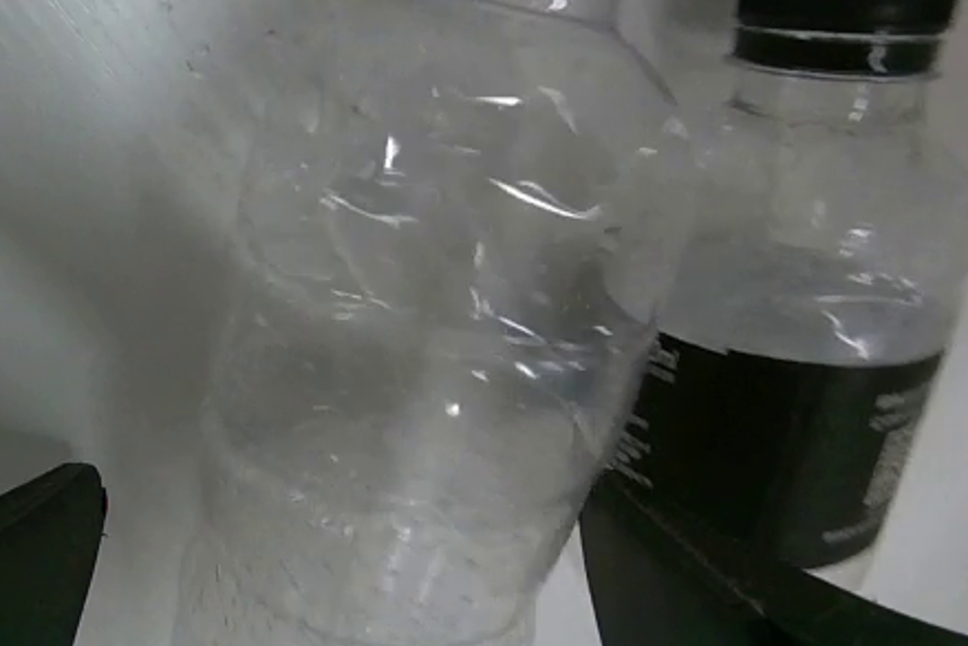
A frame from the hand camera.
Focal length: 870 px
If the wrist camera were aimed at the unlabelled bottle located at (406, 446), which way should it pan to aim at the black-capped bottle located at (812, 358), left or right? right
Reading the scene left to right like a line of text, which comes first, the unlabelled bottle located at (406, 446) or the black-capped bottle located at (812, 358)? the unlabelled bottle
